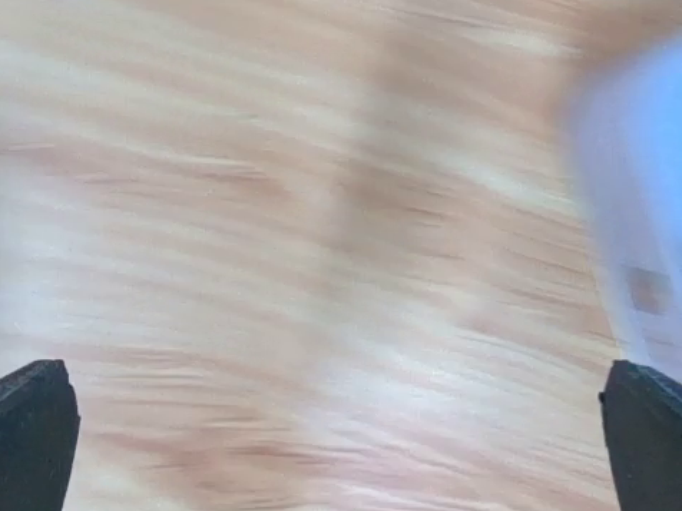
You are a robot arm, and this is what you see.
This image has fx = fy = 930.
Which has more distance from the camera: the spot at (92, 425) or the spot at (22, 504)?
A) the spot at (22, 504) B) the spot at (92, 425)
B

Which has more distance from the camera: the spot at (367, 69) or the spot at (17, 483)?
A) the spot at (367, 69) B) the spot at (17, 483)
A

Give me the depth of the spot at (239, 381).
A) 28.5 centimetres B) 129.3 centimetres C) 60.7 centimetres D) 275.2 centimetres
A

So how far away from us is the spot at (156, 37) in this picture?
A) 27.5 centimetres B) 13.5 centimetres
A

i need the depth for the spot at (378, 268)
A) 55.0 centimetres B) 28.6 centimetres
B

How far from the spot at (17, 483) is the spot at (156, 37)?
A) 34.2 centimetres B) 122.9 centimetres C) 18.0 centimetres D) 64.8 centimetres
C

In the actual world, the spot at (378, 268) is how far from the spot at (367, 69)?
A) 6.1 centimetres B) 11.9 centimetres
A

